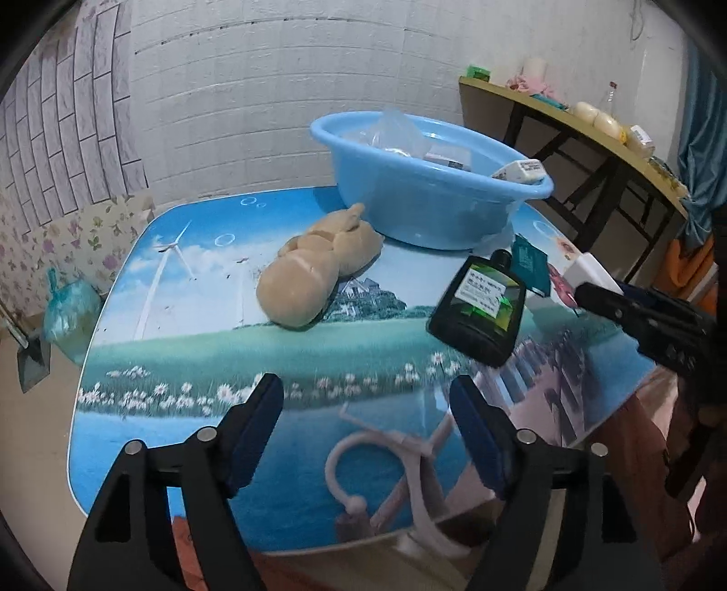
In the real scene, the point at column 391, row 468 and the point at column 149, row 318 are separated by 204 mm, point to point.
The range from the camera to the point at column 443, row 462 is 131 mm.
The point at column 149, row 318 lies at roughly 172 mm from the camera.
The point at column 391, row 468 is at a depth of 128 mm.
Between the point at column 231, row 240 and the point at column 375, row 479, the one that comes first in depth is the point at column 375, row 479.
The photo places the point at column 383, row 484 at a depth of 121 mm.
